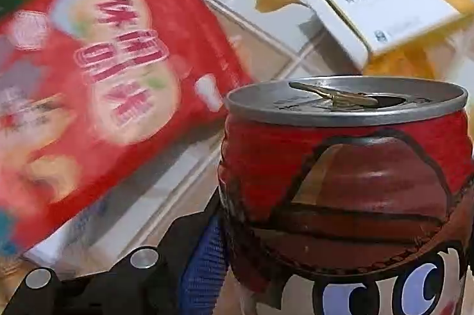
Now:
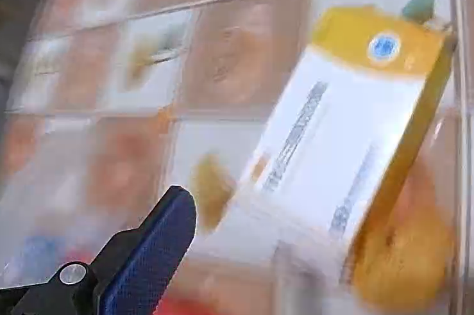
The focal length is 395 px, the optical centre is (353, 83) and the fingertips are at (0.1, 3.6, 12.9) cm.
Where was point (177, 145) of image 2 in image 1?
out of view
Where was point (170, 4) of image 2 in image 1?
out of view
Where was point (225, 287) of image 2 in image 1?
[247, 48]
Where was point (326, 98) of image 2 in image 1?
out of view
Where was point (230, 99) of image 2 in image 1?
out of view
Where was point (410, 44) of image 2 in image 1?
out of view
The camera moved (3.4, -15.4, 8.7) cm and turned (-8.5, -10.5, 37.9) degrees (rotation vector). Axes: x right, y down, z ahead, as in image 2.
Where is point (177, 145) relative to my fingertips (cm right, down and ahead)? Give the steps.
In image 1: out of view, so can't triangulate
Depth by eye ≈ 25.6 cm
Right of the camera ≈ -12.4 cm
Down from the camera ≈ 4.4 cm
Offset = (right, down, depth) − fingertips = (-12.4, 4.4, 25.6) − (0.1, 3.6, 12.9) = (-12.5, 0.8, 12.7) cm
Between the fingers? no
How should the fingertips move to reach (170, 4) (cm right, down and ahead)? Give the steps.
In image 1: out of view, so can't triangulate
Depth by eye ≈ 31.6 cm
Right of the camera ≈ -16.1 cm
Down from the camera ≈ -6.9 cm
Offset = (right, down, depth) − fingertips = (-16.1, -6.9, 31.6) − (0.1, 3.6, 12.9) = (-16.2, -10.5, 18.7) cm
Between the fingers? no
